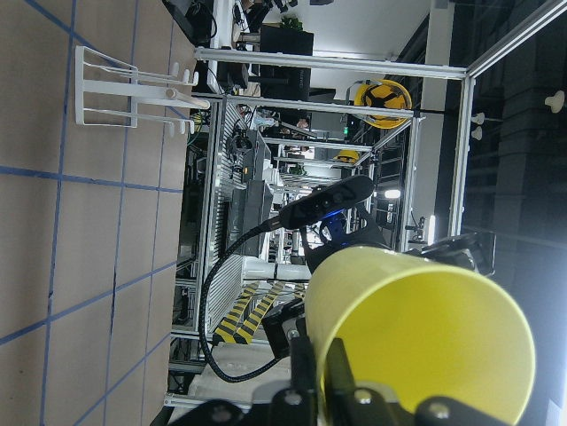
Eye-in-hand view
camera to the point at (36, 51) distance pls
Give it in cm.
around 59.3 centimeters
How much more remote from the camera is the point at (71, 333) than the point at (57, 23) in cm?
around 12.8 centimeters
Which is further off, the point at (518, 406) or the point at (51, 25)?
the point at (51, 25)
